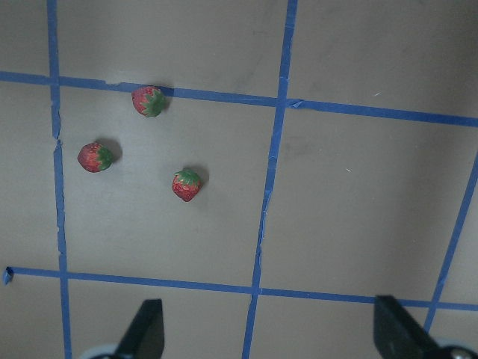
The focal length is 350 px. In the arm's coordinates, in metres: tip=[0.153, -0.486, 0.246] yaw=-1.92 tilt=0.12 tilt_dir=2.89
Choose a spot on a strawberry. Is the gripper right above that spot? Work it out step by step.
Strawberry: at (148, 99)
Where the gripper would land: (249, 182)
Gap right in the picture ≈ -0.101 m
Gap up in the picture ≈ 0.095 m
Picture right, in the arm's axes = (cos(yaw), sin(yaw)) = (cos(-1.92), sin(-1.92)) = (-0.342, -0.940)
Picture up, in the arm's axes = (-sin(yaw), cos(yaw)) = (0.940, -0.342)
Move = gap right · picture right + gap up · picture up = -0.101 · (-0.342, -0.940) + 0.095 · (0.940, -0.342) = (0.124, 0.062) m
Target = tip + move = (0.153, -0.486) + (0.124, 0.062) = (0.277, -0.424) m
Length of the move = √(0.124² + 0.062²) = 0.139 m
Lined up (within 0.02 m)? 0.139 ≥ 0.02, so no
